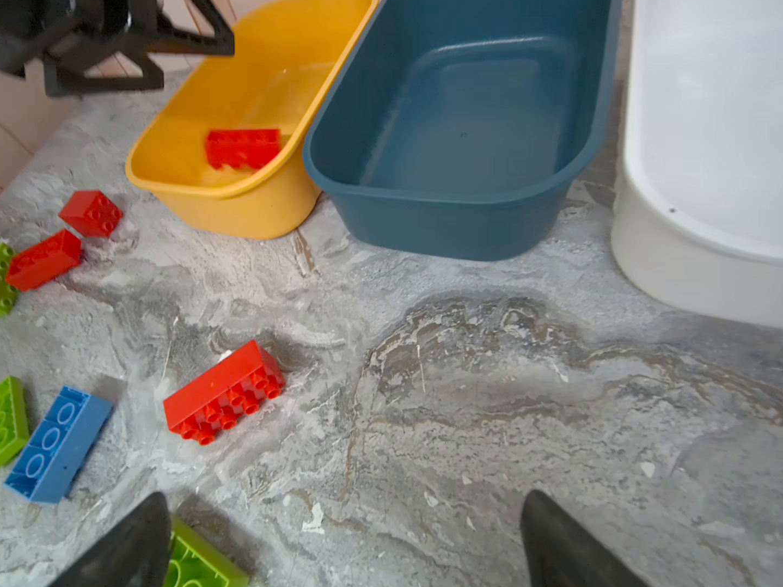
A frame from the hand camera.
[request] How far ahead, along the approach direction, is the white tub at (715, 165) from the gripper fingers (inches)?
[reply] About 6.7 in
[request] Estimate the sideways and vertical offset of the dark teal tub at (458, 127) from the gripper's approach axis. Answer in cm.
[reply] 8.8 cm right, 7.6 cm up
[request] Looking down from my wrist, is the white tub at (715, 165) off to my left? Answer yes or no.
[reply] No
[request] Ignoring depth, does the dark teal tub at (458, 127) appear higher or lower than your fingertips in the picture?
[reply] Higher
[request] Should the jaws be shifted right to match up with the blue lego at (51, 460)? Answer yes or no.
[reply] No
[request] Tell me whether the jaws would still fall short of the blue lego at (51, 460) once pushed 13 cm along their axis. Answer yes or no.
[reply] No
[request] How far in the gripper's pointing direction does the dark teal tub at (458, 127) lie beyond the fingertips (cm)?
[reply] About 26.9 cm
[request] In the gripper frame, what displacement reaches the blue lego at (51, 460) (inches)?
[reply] 7.7 in left, 4.1 in down, 4.2 in forward
